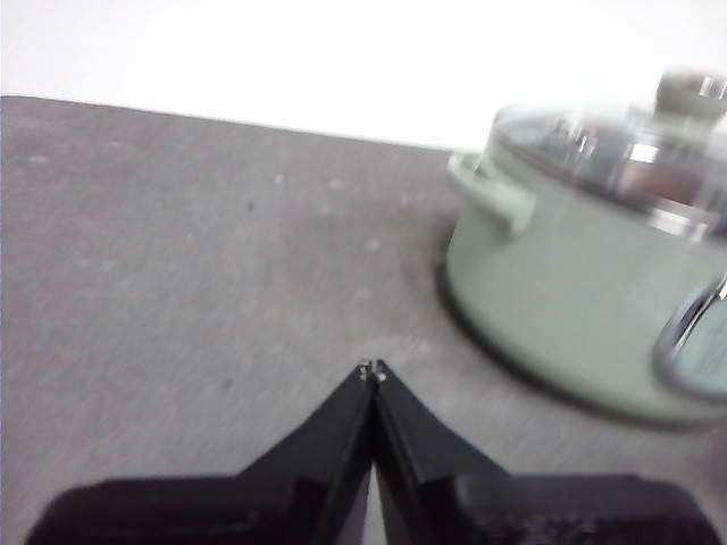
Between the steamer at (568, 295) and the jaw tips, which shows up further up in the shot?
the steamer at (568, 295)

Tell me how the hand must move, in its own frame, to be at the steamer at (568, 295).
right: 11.4 centimetres, down: 4.6 centimetres, forward: 16.3 centimetres

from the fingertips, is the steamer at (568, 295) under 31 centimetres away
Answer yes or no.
yes

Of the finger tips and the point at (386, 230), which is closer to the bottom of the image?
the finger tips

